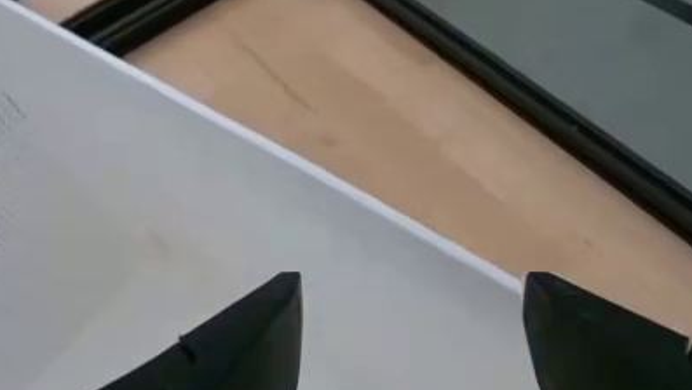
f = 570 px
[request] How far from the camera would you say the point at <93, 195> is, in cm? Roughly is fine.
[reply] 33 cm
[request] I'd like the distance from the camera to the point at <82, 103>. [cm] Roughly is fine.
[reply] 24 cm
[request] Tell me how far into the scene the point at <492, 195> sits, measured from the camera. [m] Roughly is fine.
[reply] 0.40 m
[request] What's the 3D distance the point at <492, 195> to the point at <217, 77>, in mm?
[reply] 275 mm
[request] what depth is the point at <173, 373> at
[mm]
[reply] 66 mm
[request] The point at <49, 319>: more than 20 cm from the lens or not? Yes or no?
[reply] yes
